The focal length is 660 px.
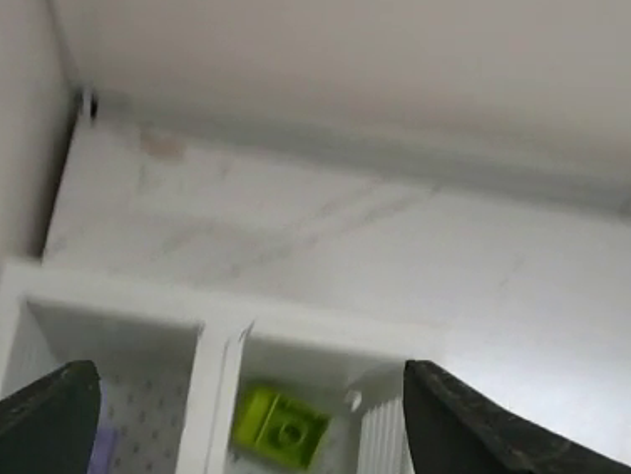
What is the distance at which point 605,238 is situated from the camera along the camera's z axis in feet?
1.532

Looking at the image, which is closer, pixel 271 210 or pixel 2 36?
pixel 2 36

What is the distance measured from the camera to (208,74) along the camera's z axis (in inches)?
16.80

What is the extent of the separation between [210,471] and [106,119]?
28.7cm

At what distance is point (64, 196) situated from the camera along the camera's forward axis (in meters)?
0.412

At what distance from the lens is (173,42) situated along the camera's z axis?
40.3 cm

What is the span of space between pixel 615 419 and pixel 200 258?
284 millimetres

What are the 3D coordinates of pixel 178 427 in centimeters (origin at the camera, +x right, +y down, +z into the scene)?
(-7.6, 10.5, 34.8)

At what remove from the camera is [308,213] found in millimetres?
437

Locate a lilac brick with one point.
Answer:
(97, 456)

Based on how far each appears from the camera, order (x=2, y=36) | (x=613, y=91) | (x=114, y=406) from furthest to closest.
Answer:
(x=613, y=91) → (x=114, y=406) → (x=2, y=36)

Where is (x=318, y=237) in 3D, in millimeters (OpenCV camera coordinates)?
(2, 1, 431)

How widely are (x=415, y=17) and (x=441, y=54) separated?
0.034 metres

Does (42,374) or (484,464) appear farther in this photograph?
(42,374)

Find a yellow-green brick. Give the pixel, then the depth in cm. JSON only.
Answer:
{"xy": [278, 424], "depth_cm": 34.1}

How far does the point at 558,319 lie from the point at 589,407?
60mm

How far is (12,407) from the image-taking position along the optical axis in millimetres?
106

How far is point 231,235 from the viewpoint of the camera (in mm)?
422

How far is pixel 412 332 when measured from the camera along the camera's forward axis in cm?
28.1
